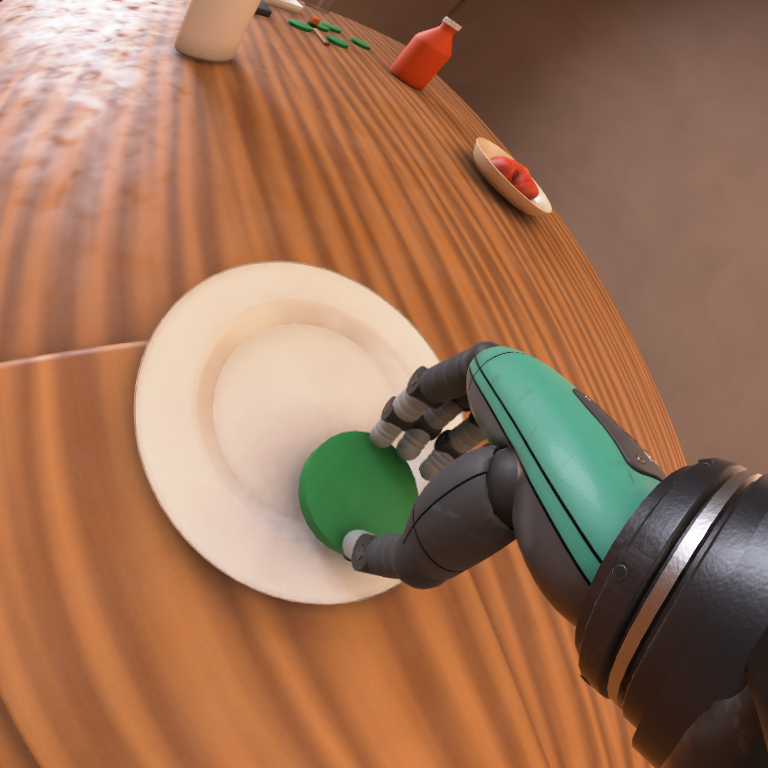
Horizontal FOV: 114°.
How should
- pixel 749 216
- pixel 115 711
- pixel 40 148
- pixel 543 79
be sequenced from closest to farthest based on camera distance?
pixel 115 711, pixel 40 148, pixel 749 216, pixel 543 79

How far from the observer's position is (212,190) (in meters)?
0.29

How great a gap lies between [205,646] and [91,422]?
0.407ft

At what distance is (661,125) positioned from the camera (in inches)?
59.56

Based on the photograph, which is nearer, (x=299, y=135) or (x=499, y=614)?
(x=499, y=614)

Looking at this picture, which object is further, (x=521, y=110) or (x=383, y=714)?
(x=521, y=110)

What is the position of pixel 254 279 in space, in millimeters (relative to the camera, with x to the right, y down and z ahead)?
(-84, -68, 233)

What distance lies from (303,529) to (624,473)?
163 millimetres

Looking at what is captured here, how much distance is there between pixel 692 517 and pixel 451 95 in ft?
4.55

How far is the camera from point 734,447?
1548 millimetres

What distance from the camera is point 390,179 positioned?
46.7 centimetres

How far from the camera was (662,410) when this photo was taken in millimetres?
773

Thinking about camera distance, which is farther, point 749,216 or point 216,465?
point 749,216

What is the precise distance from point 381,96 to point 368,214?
464mm

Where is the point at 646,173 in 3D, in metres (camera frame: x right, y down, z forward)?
(1.573, -1.262, 1.690)

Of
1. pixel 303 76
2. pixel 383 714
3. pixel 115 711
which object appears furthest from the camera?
pixel 303 76

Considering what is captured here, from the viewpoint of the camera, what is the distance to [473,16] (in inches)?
85.86

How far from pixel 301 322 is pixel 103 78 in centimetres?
42.3

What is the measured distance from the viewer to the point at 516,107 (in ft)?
7.25

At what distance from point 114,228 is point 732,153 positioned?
2.66m

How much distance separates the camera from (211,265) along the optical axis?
0.26 m

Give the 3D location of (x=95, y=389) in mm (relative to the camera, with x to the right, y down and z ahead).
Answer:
(-151, 3, 162)

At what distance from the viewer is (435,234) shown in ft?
1.51
